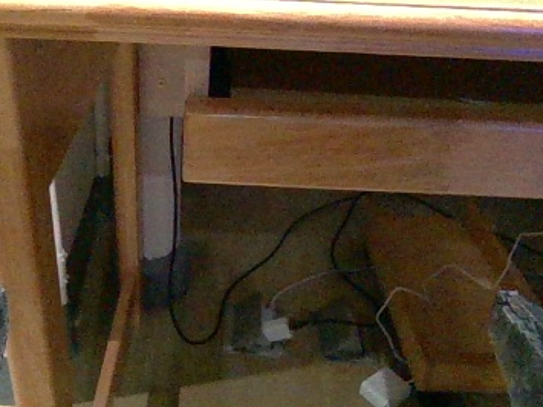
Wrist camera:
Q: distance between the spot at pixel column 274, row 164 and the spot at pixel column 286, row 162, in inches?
0.3 in

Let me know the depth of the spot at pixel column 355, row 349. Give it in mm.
1111 mm

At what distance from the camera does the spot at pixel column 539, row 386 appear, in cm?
9.4 cm

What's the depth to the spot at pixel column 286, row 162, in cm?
33.7 cm

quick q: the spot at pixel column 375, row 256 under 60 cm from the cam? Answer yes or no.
no

